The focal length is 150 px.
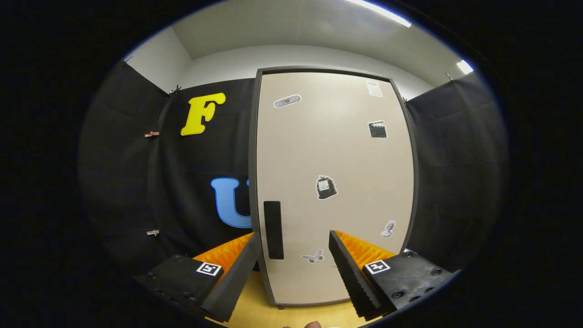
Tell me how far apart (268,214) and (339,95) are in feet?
1.04

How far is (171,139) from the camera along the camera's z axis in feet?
2.32

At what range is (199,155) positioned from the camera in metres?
0.73

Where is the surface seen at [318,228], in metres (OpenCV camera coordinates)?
(0.045, 0.129, 0.262)

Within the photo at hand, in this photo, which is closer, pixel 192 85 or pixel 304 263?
pixel 304 263

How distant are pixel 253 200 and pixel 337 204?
15.8 cm

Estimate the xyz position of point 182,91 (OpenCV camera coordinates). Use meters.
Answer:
(-0.885, -0.712, 0.760)

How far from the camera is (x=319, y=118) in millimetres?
277

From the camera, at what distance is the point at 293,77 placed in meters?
0.29

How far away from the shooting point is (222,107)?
768mm

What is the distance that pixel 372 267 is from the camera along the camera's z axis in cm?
6.1

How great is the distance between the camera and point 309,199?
0.874 ft

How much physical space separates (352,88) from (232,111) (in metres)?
0.73

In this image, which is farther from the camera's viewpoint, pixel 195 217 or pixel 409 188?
pixel 195 217

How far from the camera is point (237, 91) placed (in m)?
0.79

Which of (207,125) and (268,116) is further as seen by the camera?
(207,125)

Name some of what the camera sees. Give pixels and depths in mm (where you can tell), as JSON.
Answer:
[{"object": "black vertical handle", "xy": [273, 230], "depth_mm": 262}, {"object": "light wooden floor", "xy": [268, 312]}, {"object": "shoe cabinet", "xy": [335, 182], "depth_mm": 268}]

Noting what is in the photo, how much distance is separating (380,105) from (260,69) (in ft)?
1.01
